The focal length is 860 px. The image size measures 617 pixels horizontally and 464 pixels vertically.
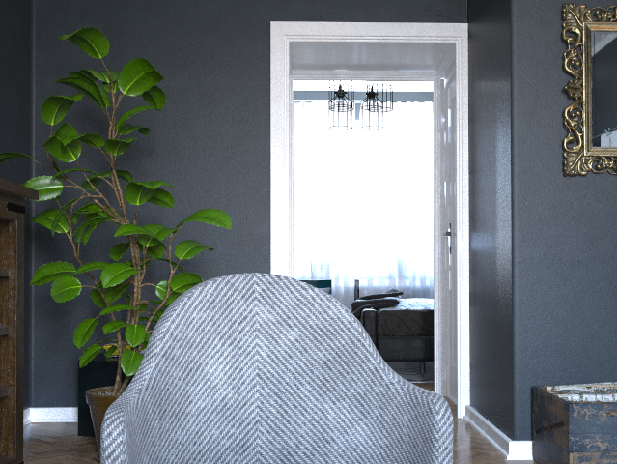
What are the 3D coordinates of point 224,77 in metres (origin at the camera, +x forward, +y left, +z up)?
(4.99, 0.48, 0.88)

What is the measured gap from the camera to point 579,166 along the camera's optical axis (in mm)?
3775

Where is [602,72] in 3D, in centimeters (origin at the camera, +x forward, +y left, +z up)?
(380, -132, 72)

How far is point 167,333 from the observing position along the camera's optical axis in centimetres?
169

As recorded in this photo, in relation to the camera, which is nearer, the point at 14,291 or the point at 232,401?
the point at 232,401

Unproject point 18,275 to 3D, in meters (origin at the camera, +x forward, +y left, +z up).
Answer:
(3.51, 1.17, -0.18)

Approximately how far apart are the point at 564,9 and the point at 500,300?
1.35m

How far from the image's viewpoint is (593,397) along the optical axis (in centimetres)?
333

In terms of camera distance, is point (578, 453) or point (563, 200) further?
point (563, 200)

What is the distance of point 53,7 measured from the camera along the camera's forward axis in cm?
503

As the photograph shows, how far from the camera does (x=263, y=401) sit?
1797mm

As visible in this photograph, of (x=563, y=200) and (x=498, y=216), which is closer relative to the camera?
(x=563, y=200)

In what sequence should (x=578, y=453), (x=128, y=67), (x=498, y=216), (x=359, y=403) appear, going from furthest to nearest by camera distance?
(x=498, y=216)
(x=128, y=67)
(x=578, y=453)
(x=359, y=403)

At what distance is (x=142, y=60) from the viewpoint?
374 cm

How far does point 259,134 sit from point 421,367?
2867 mm

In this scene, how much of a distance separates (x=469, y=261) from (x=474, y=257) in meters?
0.15

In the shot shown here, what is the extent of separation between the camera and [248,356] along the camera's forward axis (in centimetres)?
180

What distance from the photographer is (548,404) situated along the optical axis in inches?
135

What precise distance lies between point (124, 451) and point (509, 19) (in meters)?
3.03

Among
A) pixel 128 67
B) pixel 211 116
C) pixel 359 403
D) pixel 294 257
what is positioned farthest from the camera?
pixel 294 257

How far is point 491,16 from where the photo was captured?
4.27 meters

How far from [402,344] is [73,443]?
3048mm

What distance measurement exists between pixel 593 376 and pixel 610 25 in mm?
1569
